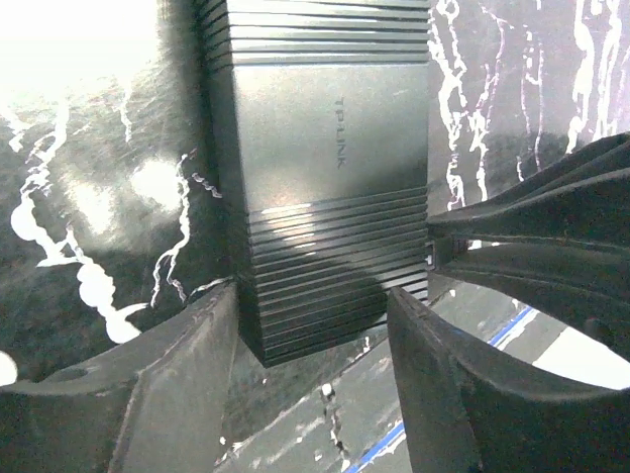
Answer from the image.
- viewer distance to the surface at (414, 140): 14.5 cm.
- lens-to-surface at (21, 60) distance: 10.7 cm.
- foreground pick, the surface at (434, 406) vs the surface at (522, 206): The surface at (434, 406).
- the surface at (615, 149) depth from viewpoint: 14.2 cm.
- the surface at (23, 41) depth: 10.6 cm.
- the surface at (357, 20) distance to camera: 12.5 cm.
